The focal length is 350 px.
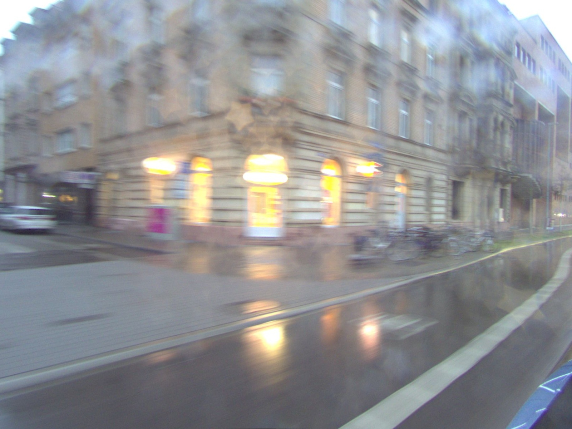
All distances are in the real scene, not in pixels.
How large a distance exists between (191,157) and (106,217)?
8.91 metres

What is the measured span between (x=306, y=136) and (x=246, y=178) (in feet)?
9.61

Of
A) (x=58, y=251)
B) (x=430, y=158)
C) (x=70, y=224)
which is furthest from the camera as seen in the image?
(x=70, y=224)

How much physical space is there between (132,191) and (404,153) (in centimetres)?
1478

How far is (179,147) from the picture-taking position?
1601 centimetres

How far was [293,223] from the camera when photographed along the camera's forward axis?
46.3 ft

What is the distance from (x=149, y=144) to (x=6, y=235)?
8202mm

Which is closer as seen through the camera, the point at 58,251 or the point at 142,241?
the point at 58,251

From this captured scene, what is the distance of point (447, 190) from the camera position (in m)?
23.2

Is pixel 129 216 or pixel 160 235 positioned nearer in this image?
pixel 160 235

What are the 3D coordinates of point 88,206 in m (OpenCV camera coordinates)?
(-13.35, -0.53, 23.25)

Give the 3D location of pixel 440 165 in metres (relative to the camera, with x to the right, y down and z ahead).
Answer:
(9.48, -2.90, 22.43)

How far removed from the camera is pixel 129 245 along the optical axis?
14303mm

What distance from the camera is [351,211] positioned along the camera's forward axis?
1646 cm

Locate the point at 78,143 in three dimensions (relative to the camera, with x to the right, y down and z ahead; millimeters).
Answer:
(-13898, -4543, 22953)

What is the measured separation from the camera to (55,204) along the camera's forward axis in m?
28.5

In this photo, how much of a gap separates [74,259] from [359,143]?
12.4 m

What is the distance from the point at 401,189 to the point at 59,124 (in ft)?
78.7

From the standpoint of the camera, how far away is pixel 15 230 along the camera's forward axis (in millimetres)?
17737

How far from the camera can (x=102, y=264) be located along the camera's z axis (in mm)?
9470

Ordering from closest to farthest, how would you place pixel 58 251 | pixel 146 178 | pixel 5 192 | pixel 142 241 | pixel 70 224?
pixel 58 251 → pixel 142 241 → pixel 146 178 → pixel 70 224 → pixel 5 192

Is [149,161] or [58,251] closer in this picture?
[58,251]

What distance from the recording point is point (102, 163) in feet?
68.5
